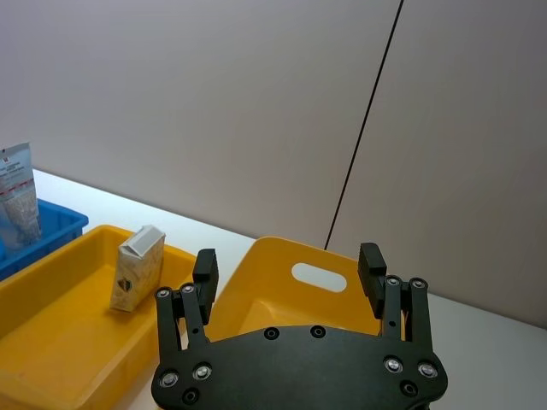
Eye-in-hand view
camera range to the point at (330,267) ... 48.3 cm
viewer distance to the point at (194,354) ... 11.3 cm
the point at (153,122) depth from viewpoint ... 63.8 cm
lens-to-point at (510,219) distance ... 56.0 cm
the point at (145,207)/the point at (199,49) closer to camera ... The point at (199,49)
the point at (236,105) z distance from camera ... 58.6 cm
